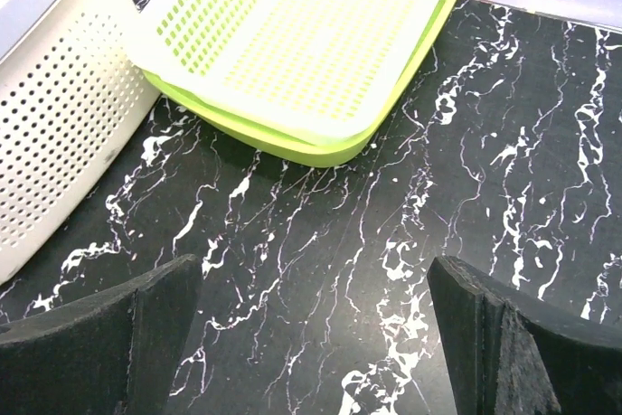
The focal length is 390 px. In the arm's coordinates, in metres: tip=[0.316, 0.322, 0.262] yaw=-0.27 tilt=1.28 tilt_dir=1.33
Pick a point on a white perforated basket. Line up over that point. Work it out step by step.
White perforated basket: pixel (50, 114)
Spot straight below the gripper: (347, 335)
Offset right in the picture ~ -0.259 m
Offset up in the picture ~ 0.183 m
Picture right, in the arm's axes = (cos(yaw), sin(yaw)) = (cos(-0.27), sin(-0.27)) = (0.964, -0.267)
Picture up, in the arm's axes = (-sin(yaw), cos(yaw)) = (0.267, 0.964)
Move = offset right * picture right + offset up * picture up = -0.259 * (0.964, -0.267) + 0.183 * (0.267, 0.964) = (-0.201, 0.246) m
New position = tip + move = (0.316, 0.322) + (-0.201, 0.246) = (0.115, 0.568) m
Distance to move = sqrt((-0.201)**2 + 0.246**2) = 0.318 m
Lined up already (within 0.02 m)? 0.318 >= 0.02, so no
